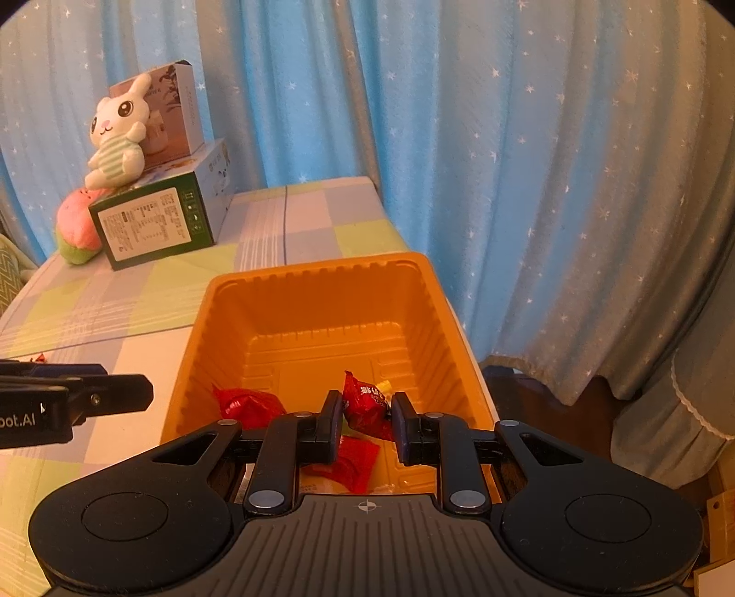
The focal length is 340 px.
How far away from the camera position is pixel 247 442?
0.08 meters

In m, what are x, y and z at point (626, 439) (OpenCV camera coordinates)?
(0.904, 0.424, 0.890)

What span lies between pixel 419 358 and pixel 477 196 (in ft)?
1.82

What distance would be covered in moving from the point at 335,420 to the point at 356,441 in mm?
151

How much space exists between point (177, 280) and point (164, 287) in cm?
2.3

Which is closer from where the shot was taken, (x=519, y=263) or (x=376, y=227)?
(x=376, y=227)

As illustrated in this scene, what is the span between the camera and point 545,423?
42.18 inches

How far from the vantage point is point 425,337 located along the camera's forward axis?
0.955 ft

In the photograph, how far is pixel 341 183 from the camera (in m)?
0.67

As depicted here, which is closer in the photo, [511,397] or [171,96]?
[171,96]

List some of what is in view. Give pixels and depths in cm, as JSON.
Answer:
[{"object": "red snack packet", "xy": [368, 404], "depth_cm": 13.5}, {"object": "tray", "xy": [322, 267], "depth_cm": 33.0}]

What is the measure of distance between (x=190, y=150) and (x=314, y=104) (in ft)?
1.04

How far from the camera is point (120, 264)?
0.47 m

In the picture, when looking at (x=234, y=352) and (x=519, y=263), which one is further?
(x=519, y=263)

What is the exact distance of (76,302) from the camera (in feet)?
1.38

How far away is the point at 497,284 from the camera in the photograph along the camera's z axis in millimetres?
933

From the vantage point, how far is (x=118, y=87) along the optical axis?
38.6cm

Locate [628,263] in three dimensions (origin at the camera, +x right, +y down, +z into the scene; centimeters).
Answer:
(69.4, -14.5, 71.5)
